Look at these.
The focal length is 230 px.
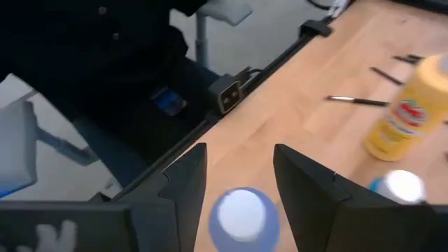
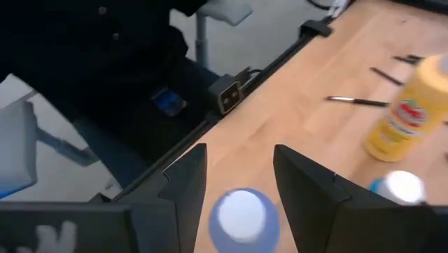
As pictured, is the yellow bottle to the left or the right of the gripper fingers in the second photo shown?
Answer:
Right.
